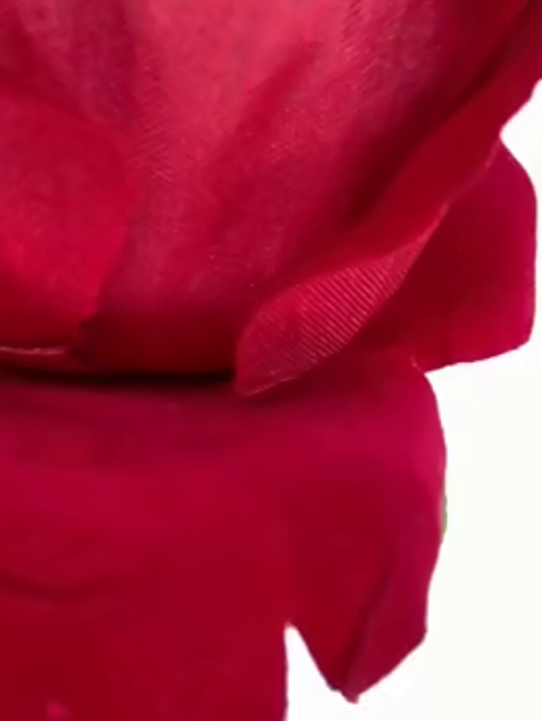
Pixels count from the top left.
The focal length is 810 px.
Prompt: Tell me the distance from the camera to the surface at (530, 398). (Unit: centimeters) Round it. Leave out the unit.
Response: 33

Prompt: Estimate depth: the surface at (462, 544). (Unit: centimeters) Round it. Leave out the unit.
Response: 33

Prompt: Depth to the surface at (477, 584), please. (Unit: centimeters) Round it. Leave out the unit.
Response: 34

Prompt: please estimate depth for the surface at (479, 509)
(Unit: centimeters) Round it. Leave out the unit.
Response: 33

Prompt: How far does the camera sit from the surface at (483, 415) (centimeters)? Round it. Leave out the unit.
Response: 33

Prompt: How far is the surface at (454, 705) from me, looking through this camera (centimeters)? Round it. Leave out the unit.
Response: 34

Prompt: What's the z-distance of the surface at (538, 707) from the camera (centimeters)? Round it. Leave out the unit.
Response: 35

